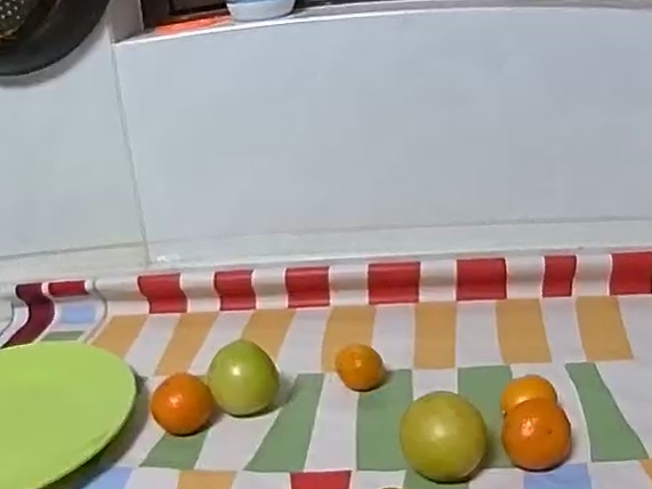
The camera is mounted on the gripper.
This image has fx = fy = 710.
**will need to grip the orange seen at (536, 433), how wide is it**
approx. 4.0cm

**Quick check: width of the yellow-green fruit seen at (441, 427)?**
approx. 4.9cm

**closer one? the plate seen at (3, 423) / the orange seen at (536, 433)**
the orange

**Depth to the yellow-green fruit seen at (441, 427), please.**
approx. 38.3cm

